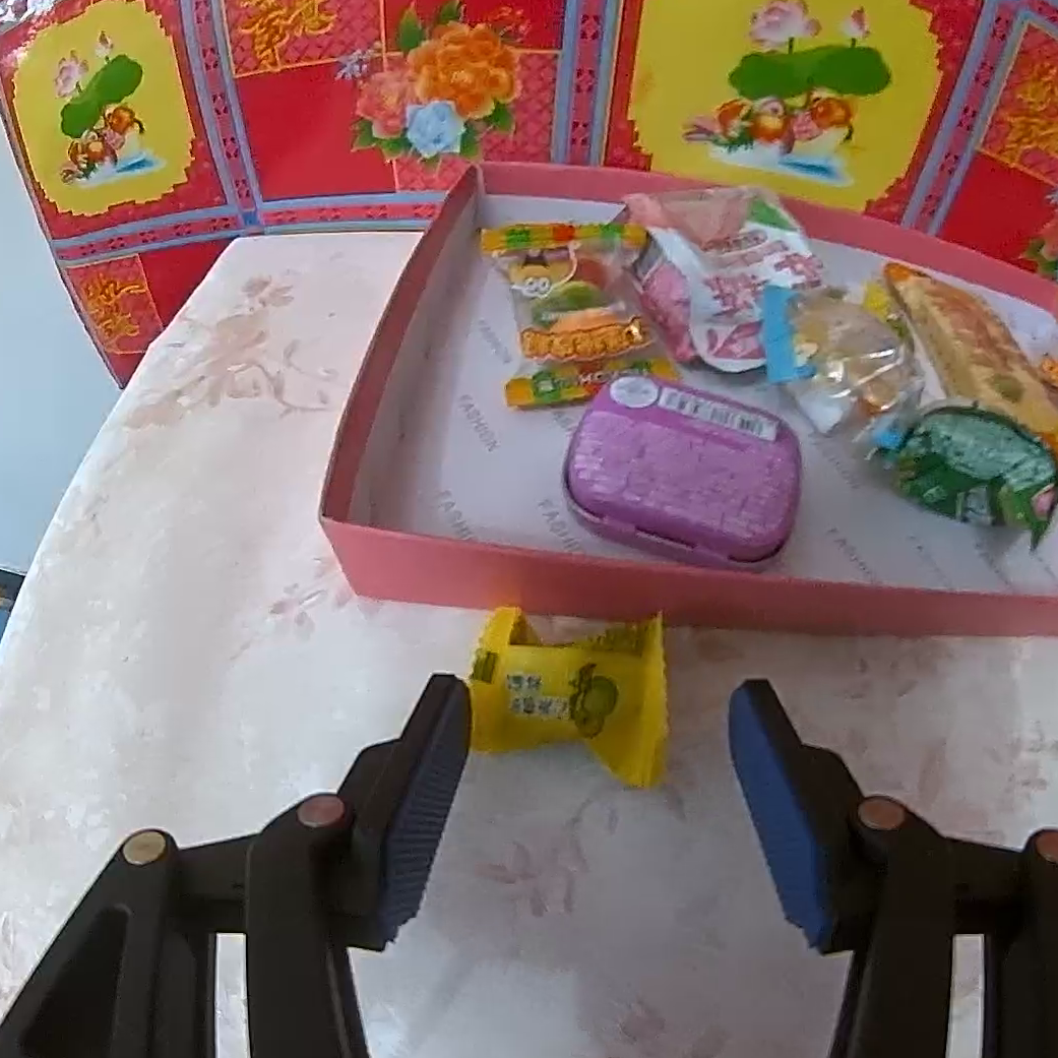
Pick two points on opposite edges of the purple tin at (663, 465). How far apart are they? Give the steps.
Real size ≈ 5.7 cm
Edge pixels: (571, 439), (797, 504)
Size in the image = √((797 - 571)² + (504 - 439)²) = 235 px
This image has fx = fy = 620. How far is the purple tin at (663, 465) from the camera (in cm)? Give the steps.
Depth = focal length × real size / size in the image = 620 × 5.7 / 235 = 15.0 cm
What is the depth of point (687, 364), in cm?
18.4
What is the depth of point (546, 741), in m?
0.123
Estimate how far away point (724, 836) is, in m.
0.117
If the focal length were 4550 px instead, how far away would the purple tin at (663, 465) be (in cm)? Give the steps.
Depth = focal length × real size / size in the image = 4550 × 5.7 / 235 = 110.4 cm
